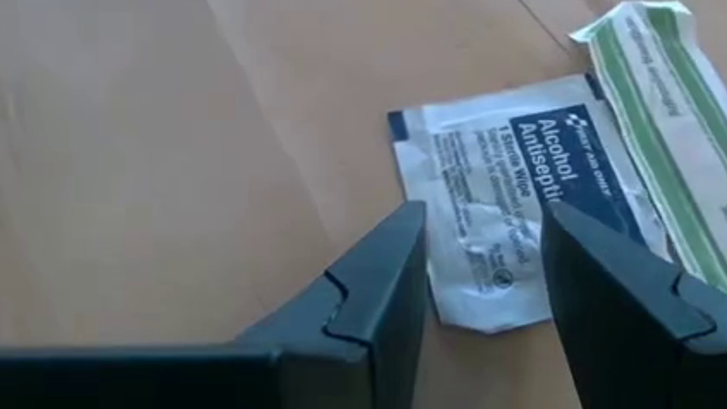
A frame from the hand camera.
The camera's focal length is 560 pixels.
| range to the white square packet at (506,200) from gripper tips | 1.7 centimetres |
